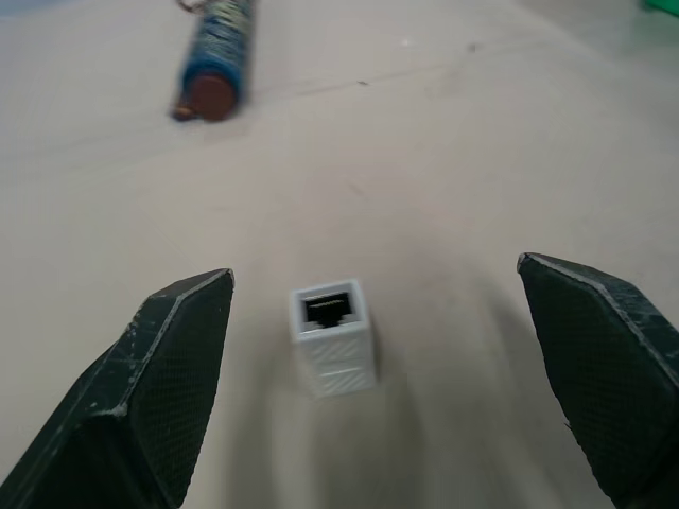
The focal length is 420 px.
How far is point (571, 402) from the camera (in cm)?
8.0
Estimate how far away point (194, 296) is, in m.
0.078
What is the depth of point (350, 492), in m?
0.107
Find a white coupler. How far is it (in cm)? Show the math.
Location: (333, 335)
Edge pixels: (298, 346), (373, 332)
Apparent span = sqrt((373 - 298)^2 + (346 - 332)^2) = 76 px
Physical span ≈ 2.0 cm
Distance from the camera = focal length * physical span / apparent span = 420 * 2.0 / 76 = 11.1 cm
